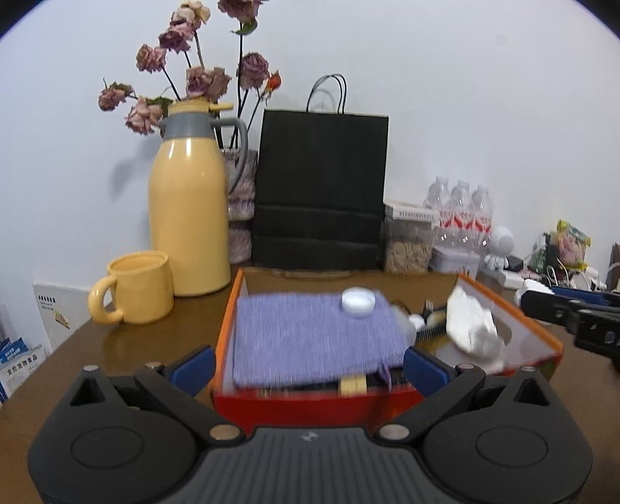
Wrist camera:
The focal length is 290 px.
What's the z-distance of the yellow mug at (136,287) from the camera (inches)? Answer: 12.9 in.
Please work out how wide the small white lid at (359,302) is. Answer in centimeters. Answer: 3.1 cm.
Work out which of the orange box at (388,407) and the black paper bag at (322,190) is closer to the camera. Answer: The orange box.
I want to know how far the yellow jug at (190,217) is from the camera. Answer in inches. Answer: 15.8 in.
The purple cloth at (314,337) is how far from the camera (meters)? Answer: 0.233 m.
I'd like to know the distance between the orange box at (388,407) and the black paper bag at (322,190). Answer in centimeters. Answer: 45.4 cm.
